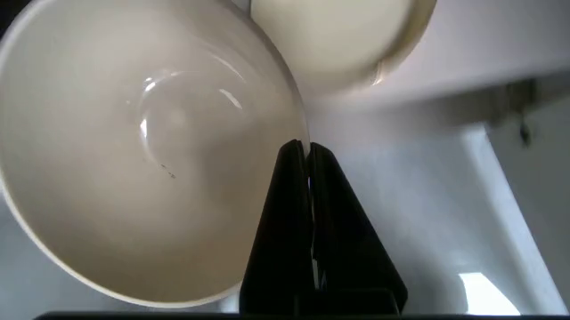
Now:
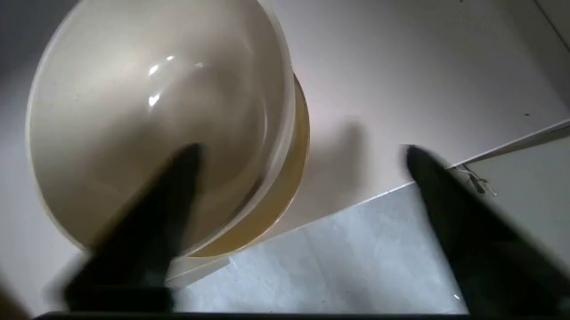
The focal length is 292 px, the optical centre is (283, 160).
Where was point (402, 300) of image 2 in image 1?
[416, 235]
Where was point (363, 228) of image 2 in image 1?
[397, 167]
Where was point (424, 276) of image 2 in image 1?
[442, 219]
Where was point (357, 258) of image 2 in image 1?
[384, 192]
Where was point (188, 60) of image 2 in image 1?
out of view
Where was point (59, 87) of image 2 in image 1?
out of view
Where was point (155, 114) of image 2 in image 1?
out of view
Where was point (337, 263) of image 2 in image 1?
[365, 193]
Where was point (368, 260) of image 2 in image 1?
[394, 196]
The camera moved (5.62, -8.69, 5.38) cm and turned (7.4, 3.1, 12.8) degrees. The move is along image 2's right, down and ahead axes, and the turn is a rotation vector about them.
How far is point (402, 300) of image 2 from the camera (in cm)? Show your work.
Match in image 1: (416, 235)
Lens distortion: small
Corrected for the turn = (416, 235) rotated by (-7.4, -3.1, -12.8) degrees = (419, 243)
Parallax in y = 243 - 300 = -57 px
Pixels from centre = 243 - 160 = 83 px
Depth = (focal length * move down - pixels from centre * move ahead) / parallax = (292 * (-8.69) - 83 * 5.38) / (-57) = (-2537.48 - 446.54) / (-57) = -2984.02 / (-57) = 52.4 cm
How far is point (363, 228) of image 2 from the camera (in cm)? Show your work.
Match in image 1: (397, 167)
Lens distortion: small
Corrected for the turn = (397, 167) rotated by (-7.4, -3.1, -12.8) degrees = (383, 181)
Parallax in y = 181 - 228 = -47 px
Pixels from centre = 181 - 160 = 21 px
Depth = (focal length * move down - pixels from centre * move ahead) / parallax = (292 * (-8.69) - 21 * 5.38) / (-47) = (-2537.48 - 112.98) / (-47) = -2650.46 / (-47) = 56.4 cm
